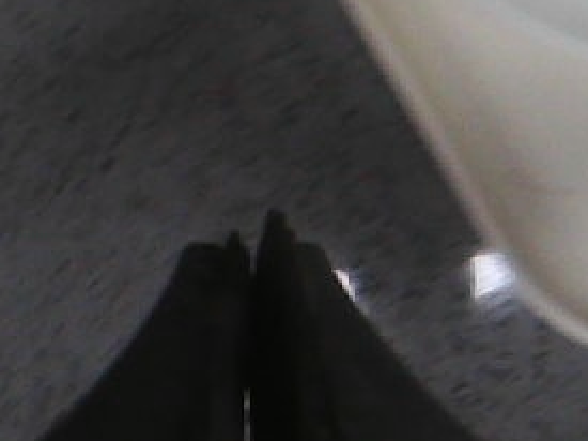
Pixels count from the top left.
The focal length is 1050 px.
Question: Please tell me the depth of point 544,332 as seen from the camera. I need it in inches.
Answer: Around 9.1 in.

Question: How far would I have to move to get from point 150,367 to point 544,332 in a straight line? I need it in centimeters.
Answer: Around 15.2 cm.

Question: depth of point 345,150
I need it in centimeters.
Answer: Around 22.9 cm.

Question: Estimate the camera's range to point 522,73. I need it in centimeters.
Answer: Around 22.1 cm.

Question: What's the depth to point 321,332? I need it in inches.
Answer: Around 3.9 in.

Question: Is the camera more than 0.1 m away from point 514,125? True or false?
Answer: True.

